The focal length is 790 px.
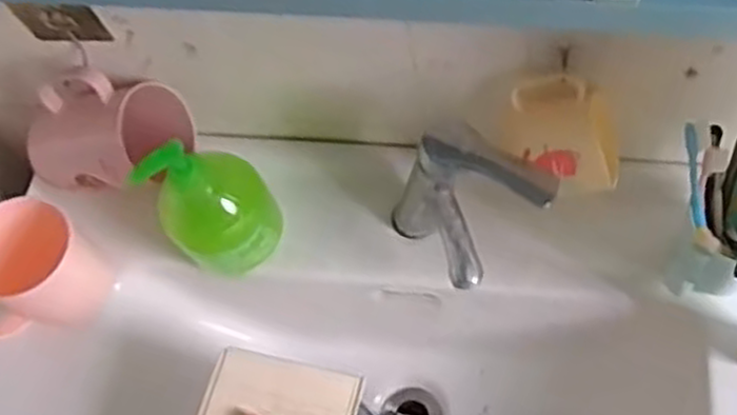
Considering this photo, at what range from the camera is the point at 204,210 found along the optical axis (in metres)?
0.64

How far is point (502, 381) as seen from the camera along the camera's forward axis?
773 mm

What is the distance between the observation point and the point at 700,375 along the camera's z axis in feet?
2.04

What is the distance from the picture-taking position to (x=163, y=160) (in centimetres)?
59.1

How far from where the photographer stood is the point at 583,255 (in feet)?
2.21

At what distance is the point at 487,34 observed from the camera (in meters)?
0.55

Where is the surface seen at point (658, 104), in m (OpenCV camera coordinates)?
(0.235, -0.083, 0.603)

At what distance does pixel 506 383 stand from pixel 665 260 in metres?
0.21

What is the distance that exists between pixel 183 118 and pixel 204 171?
0.11 m

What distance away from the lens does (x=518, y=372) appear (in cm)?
76.6

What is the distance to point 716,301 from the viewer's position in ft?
2.01

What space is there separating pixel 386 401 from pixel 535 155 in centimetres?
33.9

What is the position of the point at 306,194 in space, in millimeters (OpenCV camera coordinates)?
(-54, -15, 770)

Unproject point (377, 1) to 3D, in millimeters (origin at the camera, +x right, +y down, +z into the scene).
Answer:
(5, -82, 307)

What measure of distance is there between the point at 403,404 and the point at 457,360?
0.07 m

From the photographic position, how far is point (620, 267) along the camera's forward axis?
66.3cm
